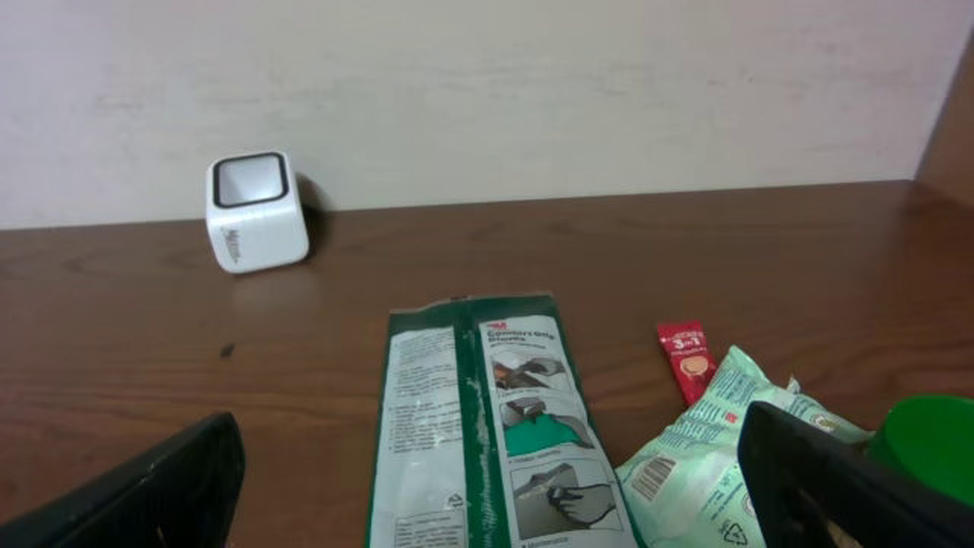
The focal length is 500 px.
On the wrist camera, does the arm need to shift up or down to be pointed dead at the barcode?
down
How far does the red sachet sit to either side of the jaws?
right: 14.4 cm
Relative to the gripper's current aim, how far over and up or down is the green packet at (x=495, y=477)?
right: 0.6 cm; down: 13.4 cm
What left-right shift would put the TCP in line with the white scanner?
left: 21.8 cm
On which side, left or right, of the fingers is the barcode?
right
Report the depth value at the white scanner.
46.5 cm
